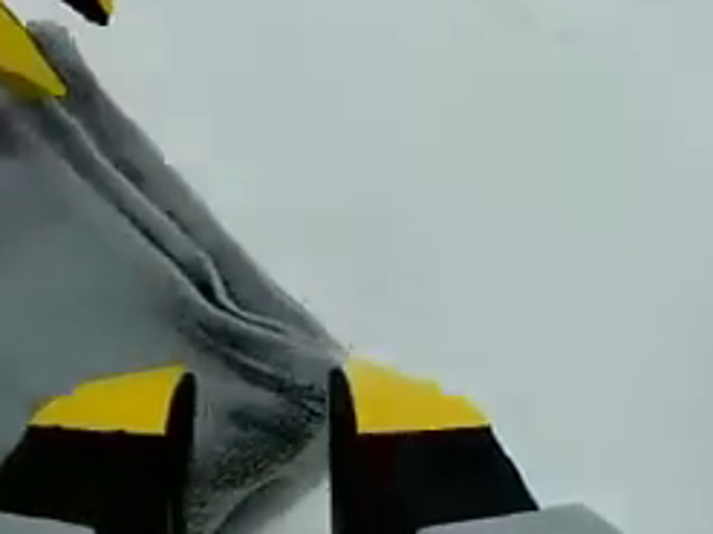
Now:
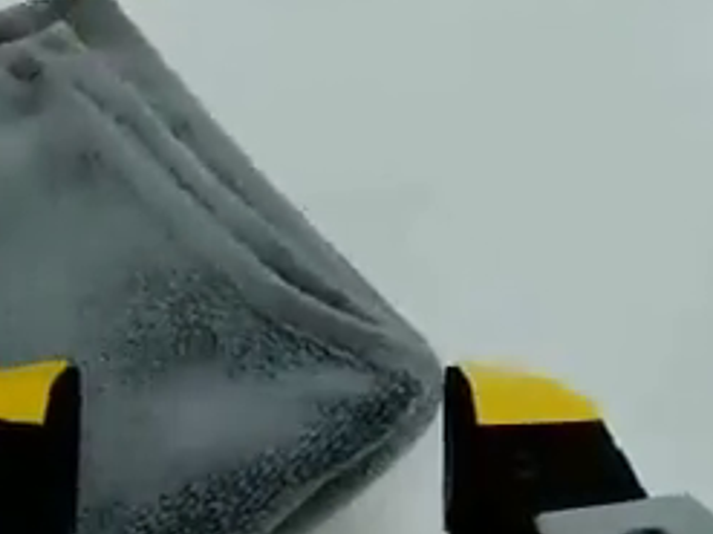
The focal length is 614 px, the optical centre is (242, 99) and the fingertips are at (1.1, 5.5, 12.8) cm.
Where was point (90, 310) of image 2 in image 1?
[64, 340]
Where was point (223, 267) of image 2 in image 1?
[166, 296]
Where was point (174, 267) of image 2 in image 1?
[122, 296]
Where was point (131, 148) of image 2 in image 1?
[86, 189]
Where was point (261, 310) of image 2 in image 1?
[196, 334]
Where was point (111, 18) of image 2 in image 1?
[73, 69]
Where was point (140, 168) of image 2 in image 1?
[94, 208]
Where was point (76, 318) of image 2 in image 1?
[51, 348]
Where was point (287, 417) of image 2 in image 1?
[217, 433]
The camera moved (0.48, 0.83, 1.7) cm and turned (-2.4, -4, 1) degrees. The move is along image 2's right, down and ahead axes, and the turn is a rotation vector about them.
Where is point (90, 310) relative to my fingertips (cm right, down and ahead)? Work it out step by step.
In image 1: (64, 340)
Lens distortion: too large to triangulate
Estimated depth ≈ 14.3 cm
Right of the camera ≈ -3.8 cm
Down from the camera ≈ 5.2 cm
Offset = (right, down, depth) − fingertips = (-3.8, 5.2, 14.3) − (1.1, 5.5, 12.8) = (-4.9, -0.3, 1.5) cm
Is that point where the fingertips would close? no
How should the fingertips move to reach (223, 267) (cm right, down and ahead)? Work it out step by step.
In image 1: (166, 296)
Lens distortion: too large to triangulate
Estimated depth ≈ 16.0 cm
Right of the camera = (x − centre x) × depth ÷ focal length = (223 − 242) × 16.0 ÷ 614 = -0.5 cm
Down from the camera = (y − centre y) × depth ÷ focal length = (267 − 99) × 16.0 ÷ 614 = 4.4 cm
Offset = (right, down, depth) − fingertips = (-0.5, 4.4, 16.0) − (1.1, 5.5, 12.8) = (-1.6, -1.1, 3.2) cm
Is that point where the fingertips would close? no
